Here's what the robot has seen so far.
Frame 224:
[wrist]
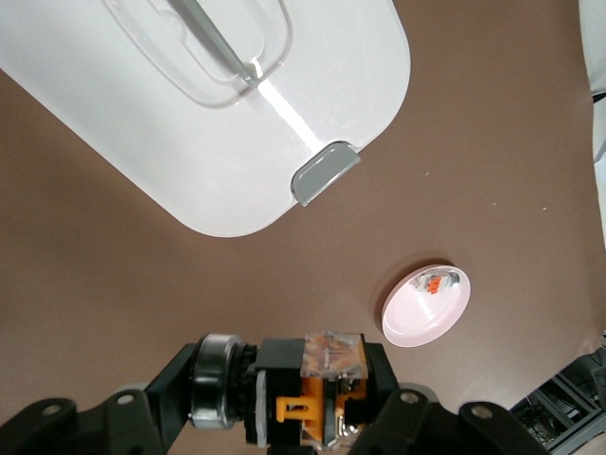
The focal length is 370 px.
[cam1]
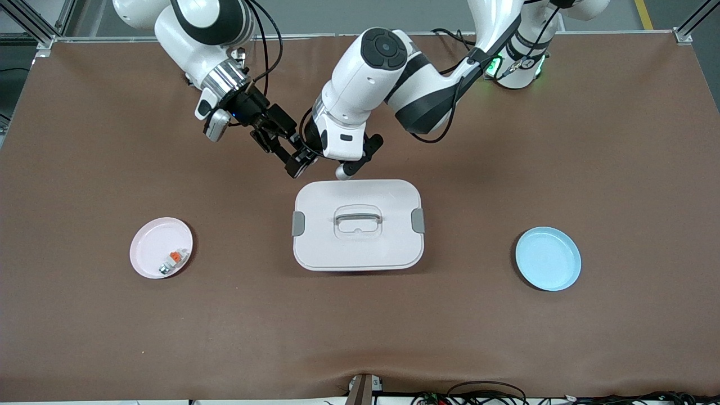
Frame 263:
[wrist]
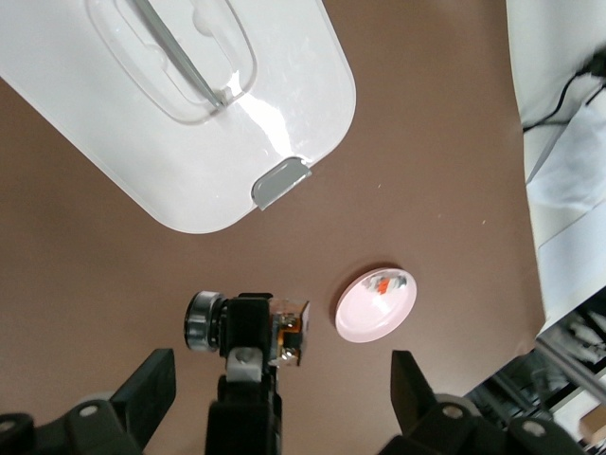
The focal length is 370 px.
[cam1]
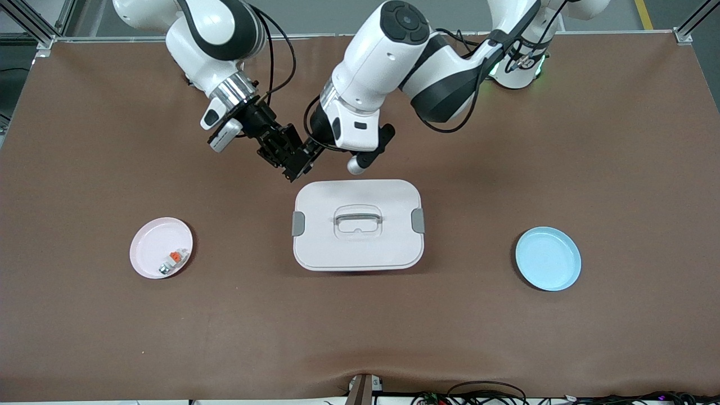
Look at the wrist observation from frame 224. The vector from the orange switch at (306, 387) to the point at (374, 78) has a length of 24.9 cm.
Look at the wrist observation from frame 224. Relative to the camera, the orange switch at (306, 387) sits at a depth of 12.1 cm.
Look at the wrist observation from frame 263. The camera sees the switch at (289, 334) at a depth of 20.4 cm.
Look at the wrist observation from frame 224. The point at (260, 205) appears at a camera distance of 31.2 cm.
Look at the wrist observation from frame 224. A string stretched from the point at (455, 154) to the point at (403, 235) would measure 14.5 cm.
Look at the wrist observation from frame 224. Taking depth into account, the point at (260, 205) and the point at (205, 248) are 20.4 cm apart.
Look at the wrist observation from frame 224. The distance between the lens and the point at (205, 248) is 48.7 cm.
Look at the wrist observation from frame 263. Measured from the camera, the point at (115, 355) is 58.6 cm away.
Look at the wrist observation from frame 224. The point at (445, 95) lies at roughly 49.6 cm from the camera.
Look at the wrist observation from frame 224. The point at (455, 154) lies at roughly 54.9 cm from the camera.
